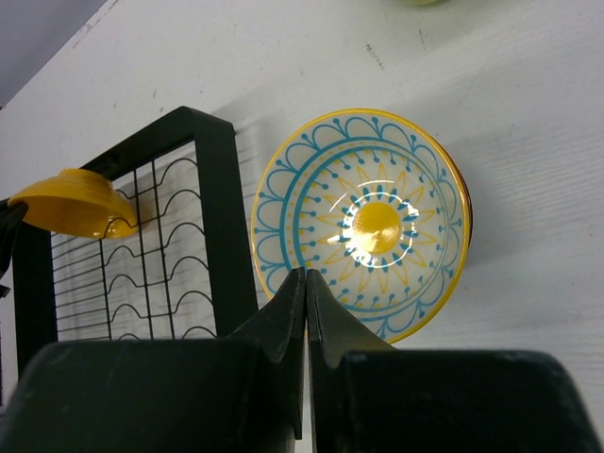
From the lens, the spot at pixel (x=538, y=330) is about 9.0 in away.
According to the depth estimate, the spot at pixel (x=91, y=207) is 17.3 in from the camera.
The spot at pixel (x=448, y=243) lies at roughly 7.0 in from the camera.
